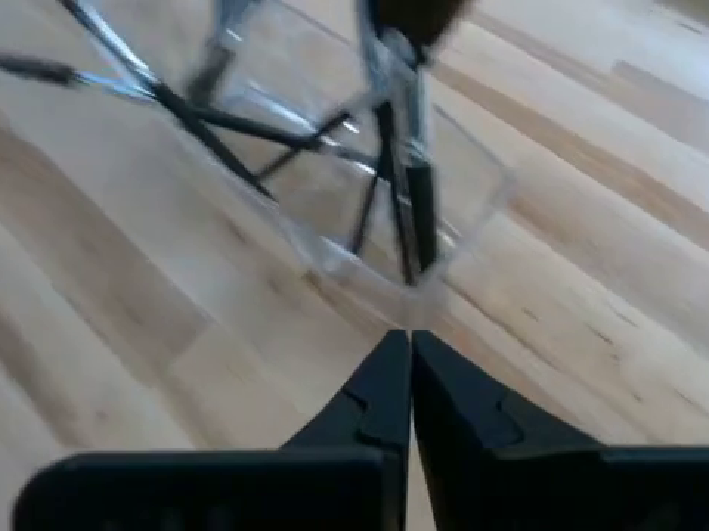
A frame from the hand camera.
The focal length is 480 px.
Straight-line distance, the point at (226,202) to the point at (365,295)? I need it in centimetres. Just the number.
9.2
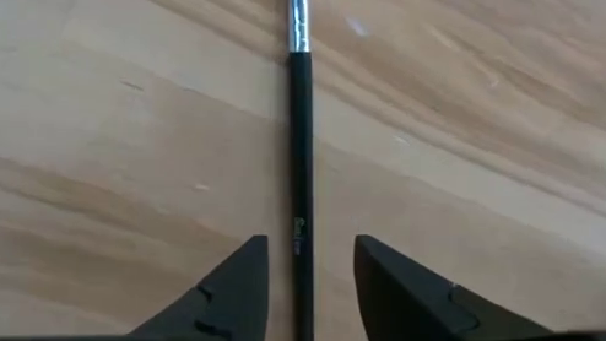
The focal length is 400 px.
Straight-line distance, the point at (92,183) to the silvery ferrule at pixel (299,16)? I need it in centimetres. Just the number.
7.4
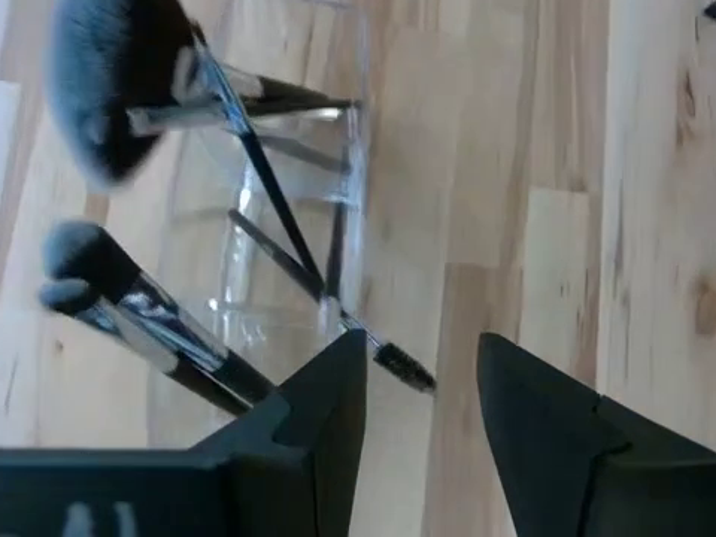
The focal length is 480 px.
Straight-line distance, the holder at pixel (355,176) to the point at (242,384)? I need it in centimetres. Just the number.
12.8
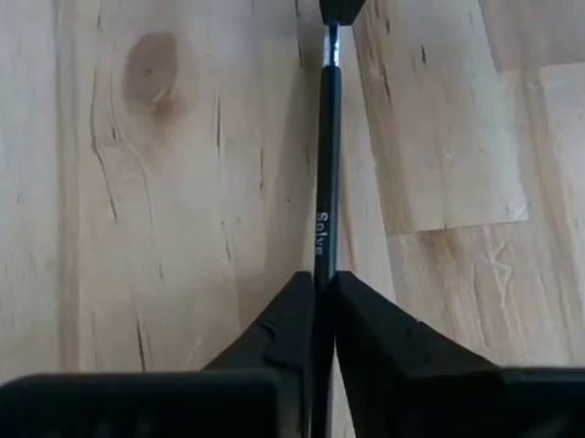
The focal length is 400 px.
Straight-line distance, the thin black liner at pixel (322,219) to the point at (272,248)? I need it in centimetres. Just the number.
1.5
